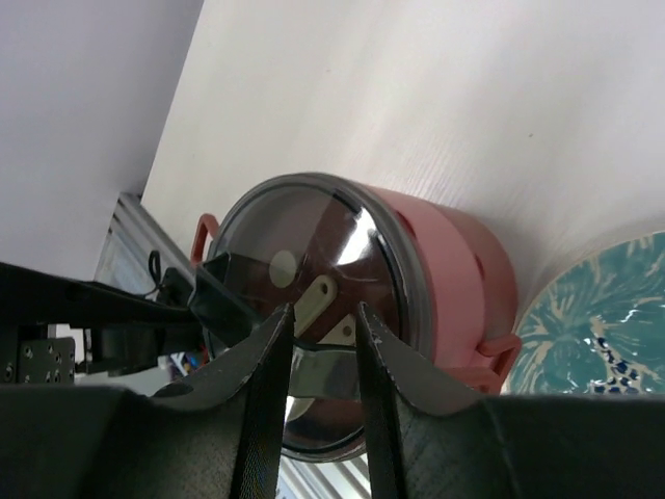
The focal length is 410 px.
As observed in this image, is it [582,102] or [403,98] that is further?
[403,98]

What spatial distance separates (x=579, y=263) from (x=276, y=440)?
0.773ft

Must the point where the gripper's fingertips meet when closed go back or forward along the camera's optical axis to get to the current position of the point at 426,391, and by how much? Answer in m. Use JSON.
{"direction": "back", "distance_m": 0.076}

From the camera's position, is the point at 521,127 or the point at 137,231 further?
the point at 137,231

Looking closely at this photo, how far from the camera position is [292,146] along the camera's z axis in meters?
0.45

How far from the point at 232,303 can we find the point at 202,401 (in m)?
0.12

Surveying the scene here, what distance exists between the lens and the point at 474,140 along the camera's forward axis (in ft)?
1.07

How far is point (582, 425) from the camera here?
3.2 cm

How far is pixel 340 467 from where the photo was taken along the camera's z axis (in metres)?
0.41

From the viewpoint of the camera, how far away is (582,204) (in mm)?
279

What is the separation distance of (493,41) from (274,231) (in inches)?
9.44

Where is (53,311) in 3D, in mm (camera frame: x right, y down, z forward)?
(-107, 22, 154)

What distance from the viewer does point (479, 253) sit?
0.24 metres

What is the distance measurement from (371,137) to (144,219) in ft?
1.39

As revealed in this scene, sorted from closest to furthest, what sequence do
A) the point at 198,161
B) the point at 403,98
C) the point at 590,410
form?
the point at 590,410 → the point at 403,98 → the point at 198,161

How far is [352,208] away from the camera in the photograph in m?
0.18

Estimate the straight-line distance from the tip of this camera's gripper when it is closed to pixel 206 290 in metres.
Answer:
0.07

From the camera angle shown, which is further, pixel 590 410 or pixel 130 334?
pixel 130 334

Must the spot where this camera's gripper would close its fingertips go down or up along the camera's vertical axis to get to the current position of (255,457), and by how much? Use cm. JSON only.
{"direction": "down", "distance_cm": 1.7}

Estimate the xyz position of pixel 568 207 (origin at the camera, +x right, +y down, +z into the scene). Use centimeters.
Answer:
(16.7, -3.2, 28.5)

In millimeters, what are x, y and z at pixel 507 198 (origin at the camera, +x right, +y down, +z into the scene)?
(134, -42, 310)

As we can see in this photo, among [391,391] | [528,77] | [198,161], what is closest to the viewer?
[391,391]

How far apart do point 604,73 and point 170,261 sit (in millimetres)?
542

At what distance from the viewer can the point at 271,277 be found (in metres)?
0.23

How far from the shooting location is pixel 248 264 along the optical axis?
0.770ft

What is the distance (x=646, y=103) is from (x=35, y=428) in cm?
33.7

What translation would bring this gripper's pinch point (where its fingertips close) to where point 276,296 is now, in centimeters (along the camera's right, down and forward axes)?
(-2.7, 0.4, 7.8)
